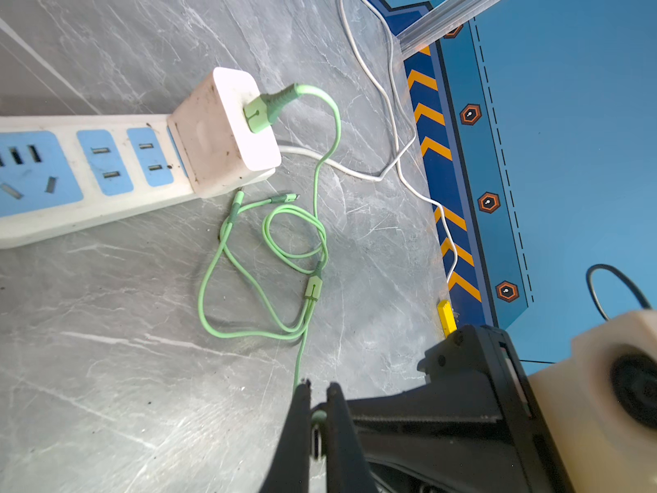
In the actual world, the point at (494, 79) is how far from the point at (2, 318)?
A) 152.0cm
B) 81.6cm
B)
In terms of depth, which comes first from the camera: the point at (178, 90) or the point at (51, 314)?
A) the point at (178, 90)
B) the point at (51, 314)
B)
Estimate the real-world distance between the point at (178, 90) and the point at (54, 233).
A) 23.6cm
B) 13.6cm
B)
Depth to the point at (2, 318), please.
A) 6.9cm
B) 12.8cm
B)
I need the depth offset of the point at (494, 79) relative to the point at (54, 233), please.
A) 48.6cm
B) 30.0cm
A)
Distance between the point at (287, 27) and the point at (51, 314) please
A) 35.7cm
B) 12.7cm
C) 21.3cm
A)
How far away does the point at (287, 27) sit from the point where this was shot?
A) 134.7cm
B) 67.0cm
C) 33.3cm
C)
